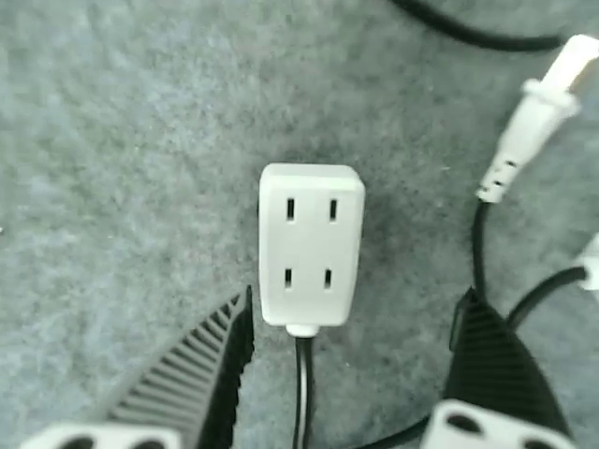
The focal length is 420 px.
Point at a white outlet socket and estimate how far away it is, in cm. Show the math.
Location: (312, 246)
Endpoints: (311, 164), (311, 336)
Span in pixels = 336 - 164 = 172 px
Actual span ≈ 4.8 cm
Depth = focal length · actual span / span in pixels = 420 · 4.8 / 172 = 11.7 cm
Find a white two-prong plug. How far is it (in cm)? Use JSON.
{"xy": [528, 122], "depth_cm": 12.1}
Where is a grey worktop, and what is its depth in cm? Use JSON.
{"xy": [111, 140], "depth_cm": 12.4}
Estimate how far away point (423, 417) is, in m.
0.15
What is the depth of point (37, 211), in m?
0.13
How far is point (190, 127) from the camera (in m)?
0.12
